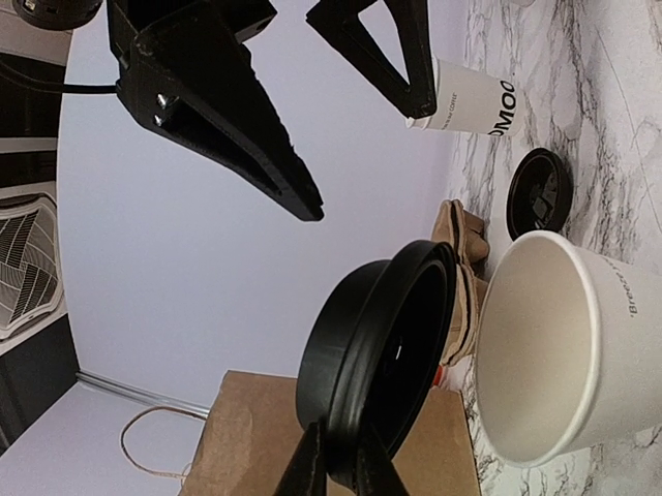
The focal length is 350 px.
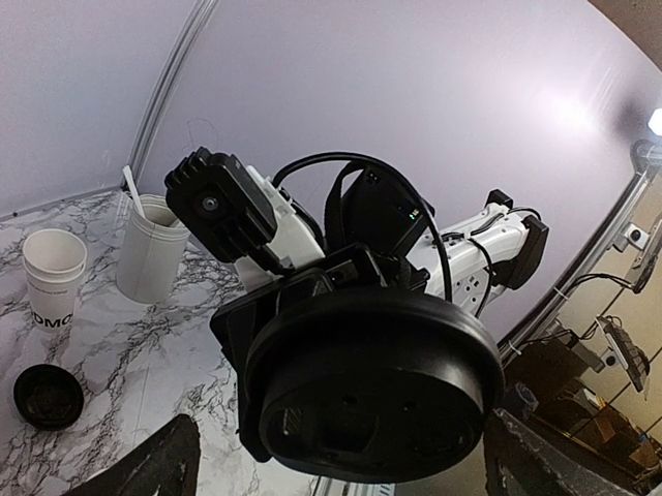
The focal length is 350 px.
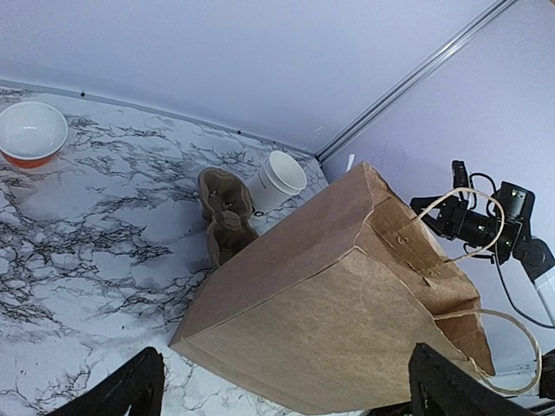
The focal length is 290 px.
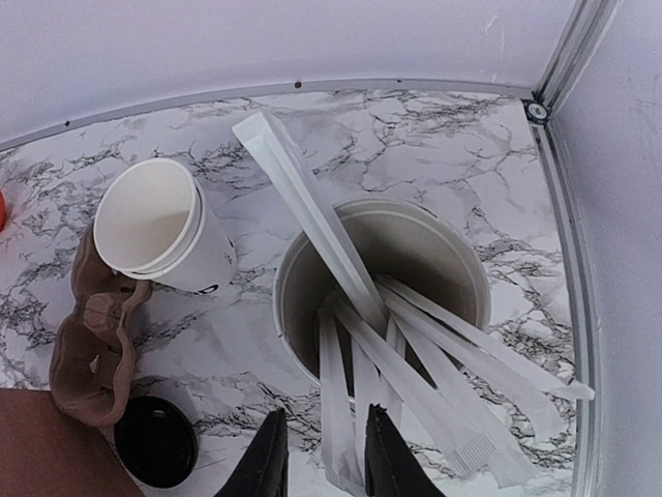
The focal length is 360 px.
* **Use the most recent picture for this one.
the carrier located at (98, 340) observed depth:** 0.310 m
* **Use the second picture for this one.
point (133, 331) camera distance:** 0.468 m
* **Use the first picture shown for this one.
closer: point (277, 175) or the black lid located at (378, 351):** the black lid located at (378, 351)
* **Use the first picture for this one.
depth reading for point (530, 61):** 0.309 m
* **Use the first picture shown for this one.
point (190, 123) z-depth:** 0.110 m
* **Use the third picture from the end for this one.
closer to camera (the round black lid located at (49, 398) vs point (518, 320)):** the round black lid located at (49, 398)
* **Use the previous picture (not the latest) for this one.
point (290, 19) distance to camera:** 0.514 m
